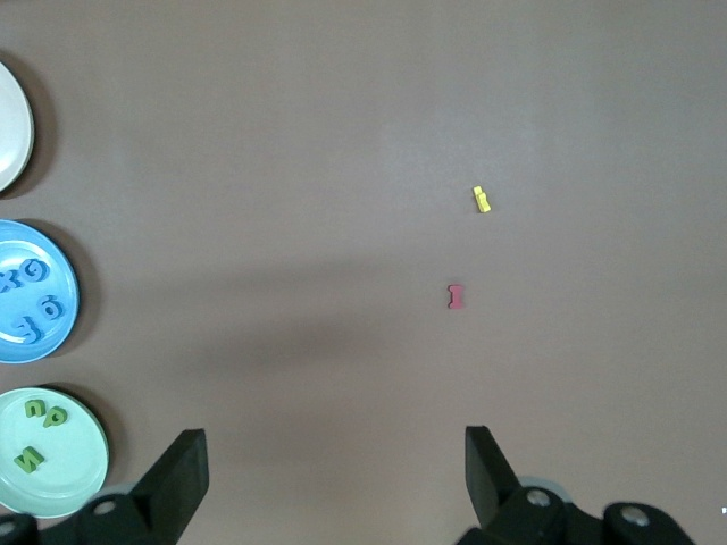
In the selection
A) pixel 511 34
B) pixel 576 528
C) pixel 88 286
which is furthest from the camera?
pixel 88 286

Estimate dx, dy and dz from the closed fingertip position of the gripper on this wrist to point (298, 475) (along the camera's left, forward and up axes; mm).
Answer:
(88, 473, -233)

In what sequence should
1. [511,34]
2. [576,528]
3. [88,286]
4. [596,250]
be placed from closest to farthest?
[576,528], [511,34], [596,250], [88,286]

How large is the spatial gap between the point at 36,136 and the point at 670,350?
0.90 metres

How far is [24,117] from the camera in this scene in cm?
56.4

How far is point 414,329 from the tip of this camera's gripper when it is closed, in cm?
44.0

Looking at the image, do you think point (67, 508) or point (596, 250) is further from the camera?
point (67, 508)

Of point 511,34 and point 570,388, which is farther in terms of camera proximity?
point 570,388

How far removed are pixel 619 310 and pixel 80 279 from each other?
738 millimetres

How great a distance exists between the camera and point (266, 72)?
556mm

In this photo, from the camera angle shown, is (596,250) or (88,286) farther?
(88,286)

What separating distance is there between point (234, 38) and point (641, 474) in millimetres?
804

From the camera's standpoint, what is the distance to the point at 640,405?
23.56 inches

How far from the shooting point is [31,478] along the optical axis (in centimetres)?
64.5

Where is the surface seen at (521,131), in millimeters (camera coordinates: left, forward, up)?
(-197, 554, 181)

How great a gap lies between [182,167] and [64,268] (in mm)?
213

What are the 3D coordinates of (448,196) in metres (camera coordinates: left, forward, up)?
(-0.106, 0.570, 0.100)

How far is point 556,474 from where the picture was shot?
618 mm

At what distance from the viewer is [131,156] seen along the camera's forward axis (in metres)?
0.58

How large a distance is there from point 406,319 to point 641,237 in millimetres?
324

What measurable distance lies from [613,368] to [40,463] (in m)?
0.83

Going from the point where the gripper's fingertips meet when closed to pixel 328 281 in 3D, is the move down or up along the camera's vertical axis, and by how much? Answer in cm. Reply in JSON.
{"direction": "up", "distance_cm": 5.1}

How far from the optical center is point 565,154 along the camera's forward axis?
0.56 m

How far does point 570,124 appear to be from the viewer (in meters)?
0.55

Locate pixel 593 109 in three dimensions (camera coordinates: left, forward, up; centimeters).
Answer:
(-28.5, 54.5, 20.7)

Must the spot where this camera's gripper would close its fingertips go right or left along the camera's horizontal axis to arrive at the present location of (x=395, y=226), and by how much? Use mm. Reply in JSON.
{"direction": "right", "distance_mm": 50}

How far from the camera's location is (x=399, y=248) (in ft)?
1.91
